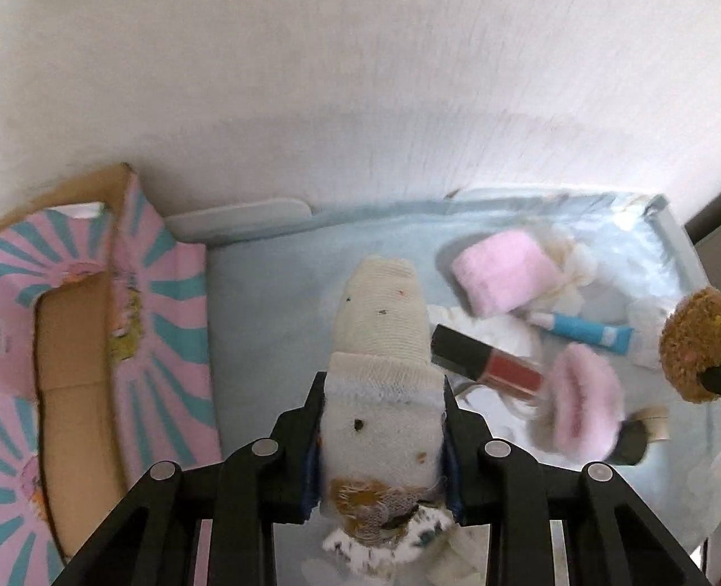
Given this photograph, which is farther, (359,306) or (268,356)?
(268,356)

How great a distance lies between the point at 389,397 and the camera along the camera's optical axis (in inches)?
3.46

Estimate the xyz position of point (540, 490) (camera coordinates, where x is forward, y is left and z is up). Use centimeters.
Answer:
(5.7, -3.8, -4.1)

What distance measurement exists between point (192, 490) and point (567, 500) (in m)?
0.09

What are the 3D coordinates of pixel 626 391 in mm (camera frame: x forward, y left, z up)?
(225, -229, -81)

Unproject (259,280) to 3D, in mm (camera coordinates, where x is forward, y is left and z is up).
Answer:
(248, 74, 10)

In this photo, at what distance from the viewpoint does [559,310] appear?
0.838 feet

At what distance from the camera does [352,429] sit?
0.278 ft

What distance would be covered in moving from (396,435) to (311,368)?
5.79 inches

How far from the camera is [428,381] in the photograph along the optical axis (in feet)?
0.30

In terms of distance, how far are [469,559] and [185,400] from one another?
20.0 cm

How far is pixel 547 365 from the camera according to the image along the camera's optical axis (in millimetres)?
233

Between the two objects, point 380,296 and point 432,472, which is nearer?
point 432,472

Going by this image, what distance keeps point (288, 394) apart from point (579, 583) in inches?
7.70

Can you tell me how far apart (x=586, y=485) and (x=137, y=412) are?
0.18m

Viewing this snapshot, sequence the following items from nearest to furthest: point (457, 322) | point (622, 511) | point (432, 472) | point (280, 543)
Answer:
point (622, 511) < point (432, 472) < point (280, 543) < point (457, 322)

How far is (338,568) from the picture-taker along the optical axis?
16.4 cm

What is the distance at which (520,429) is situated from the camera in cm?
21.0

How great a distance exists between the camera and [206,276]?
246 mm

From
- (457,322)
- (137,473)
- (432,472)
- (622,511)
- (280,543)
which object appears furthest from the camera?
(457,322)

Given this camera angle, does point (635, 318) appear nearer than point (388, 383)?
No

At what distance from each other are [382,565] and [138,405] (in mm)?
169

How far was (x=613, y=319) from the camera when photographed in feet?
0.84
